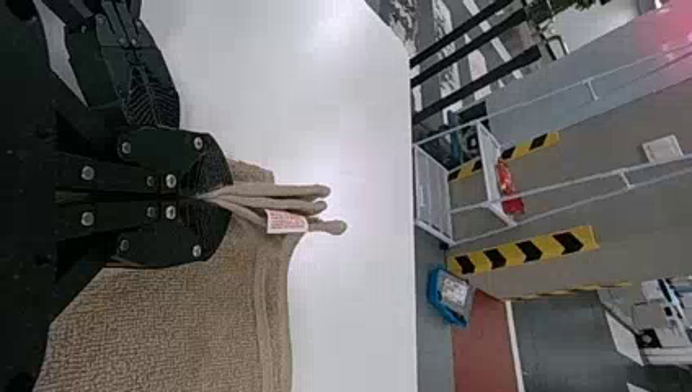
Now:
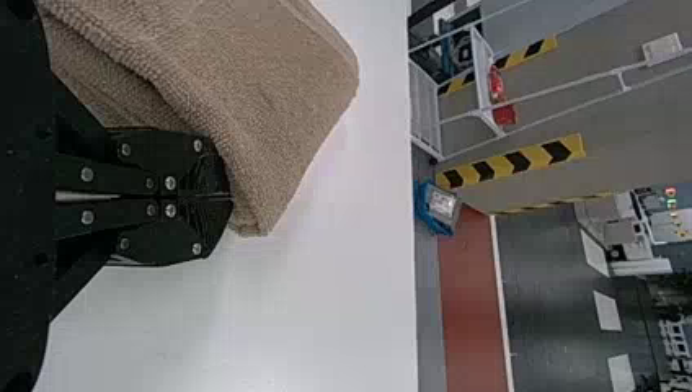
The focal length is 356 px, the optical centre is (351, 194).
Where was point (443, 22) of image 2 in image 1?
[451, 113]
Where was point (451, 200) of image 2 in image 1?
[463, 287]
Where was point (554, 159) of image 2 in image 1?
[566, 250]
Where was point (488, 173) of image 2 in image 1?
[500, 262]
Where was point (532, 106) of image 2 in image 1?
[541, 197]
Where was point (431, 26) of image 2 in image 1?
[441, 118]
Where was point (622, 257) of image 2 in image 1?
[656, 343]
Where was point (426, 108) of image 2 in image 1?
[437, 194]
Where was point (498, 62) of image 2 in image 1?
[505, 153]
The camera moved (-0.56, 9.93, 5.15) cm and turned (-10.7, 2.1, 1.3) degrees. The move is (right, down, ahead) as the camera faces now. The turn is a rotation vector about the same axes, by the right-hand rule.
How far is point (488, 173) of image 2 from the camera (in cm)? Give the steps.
Match in image 1: (500, 262)
Lens distortion: small
Without the rotation = (500, 262) rotated by (10.7, -2.1, -1.3) degrees = (483, 191)
Disparity in y = 191 − 173 = 18 px
Pixels from centre = 191 − 194 = -3 px
Depth = (focal length × move down − pixels from centre × move ahead) ÷ disparity = (356 × 9.93 − (-3) × 5.15) ÷ 18 = (3535.08 − (-15.45)) ÷ 18 = 3550.53 ÷ 18 = 197.3 cm
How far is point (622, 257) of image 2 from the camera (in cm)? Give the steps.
Match in image 1: (656, 343)
Lens distortion: small
Without the rotation = (656, 343) rotated by (10.7, -2.1, -1.3) degrees = (621, 261)
Disparity in y = 261 − 257 = 4 px, too small to triangulate
Depth ≈ 718.8 cm
